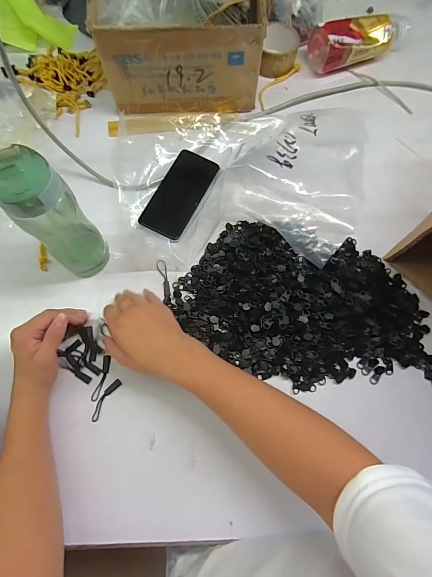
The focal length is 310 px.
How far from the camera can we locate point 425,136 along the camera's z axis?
0.57 meters

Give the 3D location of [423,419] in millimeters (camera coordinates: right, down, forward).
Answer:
(278, 175, 419)

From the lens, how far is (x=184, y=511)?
0.38m

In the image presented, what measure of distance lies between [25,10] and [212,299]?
683mm

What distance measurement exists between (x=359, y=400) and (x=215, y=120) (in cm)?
50.2

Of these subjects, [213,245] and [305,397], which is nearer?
[305,397]

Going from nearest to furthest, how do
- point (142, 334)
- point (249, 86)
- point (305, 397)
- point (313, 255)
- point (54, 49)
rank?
point (142, 334), point (305, 397), point (313, 255), point (249, 86), point (54, 49)

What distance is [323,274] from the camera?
0.46 meters

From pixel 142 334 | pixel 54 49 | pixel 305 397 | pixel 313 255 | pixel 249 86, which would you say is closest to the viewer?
pixel 142 334

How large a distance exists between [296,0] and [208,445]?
0.80 meters

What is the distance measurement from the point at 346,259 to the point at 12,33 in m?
0.75

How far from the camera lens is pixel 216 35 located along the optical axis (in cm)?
45.1

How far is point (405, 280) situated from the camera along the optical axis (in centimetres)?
47.7

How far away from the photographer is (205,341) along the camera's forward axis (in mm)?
440

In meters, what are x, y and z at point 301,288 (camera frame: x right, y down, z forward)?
(0.122, 0.000, 0.448)

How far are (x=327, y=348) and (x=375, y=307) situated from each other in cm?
9.4

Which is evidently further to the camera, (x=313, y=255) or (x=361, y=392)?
(x=313, y=255)

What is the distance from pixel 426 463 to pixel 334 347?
0.18 m

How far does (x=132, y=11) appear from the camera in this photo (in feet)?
1.51

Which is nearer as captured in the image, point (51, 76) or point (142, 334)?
point (142, 334)

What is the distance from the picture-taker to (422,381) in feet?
1.42

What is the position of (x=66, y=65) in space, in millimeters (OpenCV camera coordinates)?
(-282, -421, 592)

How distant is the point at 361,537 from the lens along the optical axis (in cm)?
23.1
